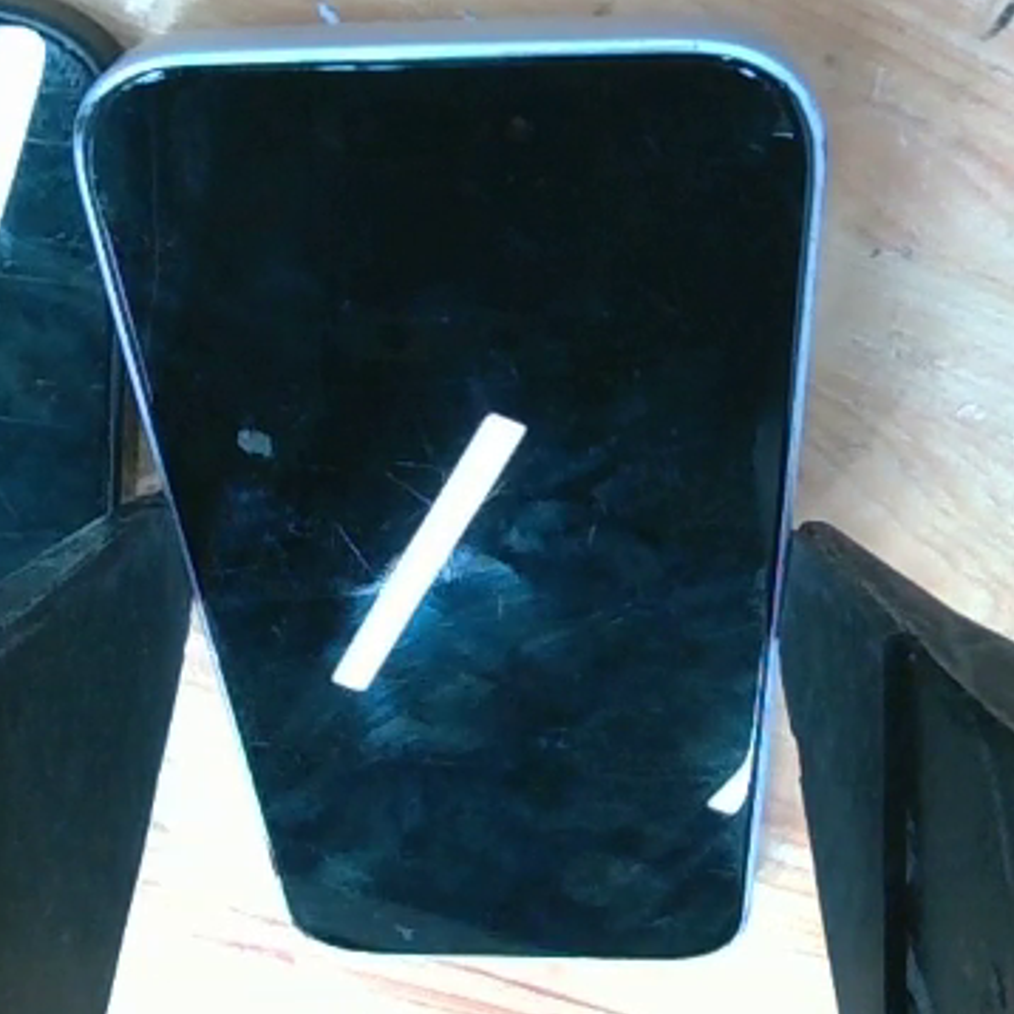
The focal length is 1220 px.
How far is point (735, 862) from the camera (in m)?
0.164
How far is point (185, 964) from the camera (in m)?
0.206
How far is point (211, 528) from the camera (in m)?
0.138
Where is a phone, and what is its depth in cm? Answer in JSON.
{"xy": [457, 233], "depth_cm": 11.8}
